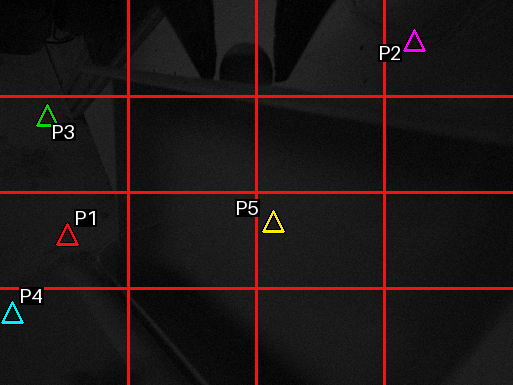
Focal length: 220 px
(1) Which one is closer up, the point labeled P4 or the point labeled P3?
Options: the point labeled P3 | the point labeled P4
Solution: the point labeled P4
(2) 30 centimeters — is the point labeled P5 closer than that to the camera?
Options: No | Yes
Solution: Yes
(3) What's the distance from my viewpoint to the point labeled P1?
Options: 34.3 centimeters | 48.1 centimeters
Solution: 48.1 centimeters
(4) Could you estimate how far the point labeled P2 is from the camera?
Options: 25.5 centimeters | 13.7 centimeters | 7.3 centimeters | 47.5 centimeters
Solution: 13.7 centimeters
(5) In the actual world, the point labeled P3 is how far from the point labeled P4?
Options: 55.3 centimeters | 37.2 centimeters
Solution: 55.3 centimeters
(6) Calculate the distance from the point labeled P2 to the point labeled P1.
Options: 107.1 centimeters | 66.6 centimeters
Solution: 66.6 centimeters
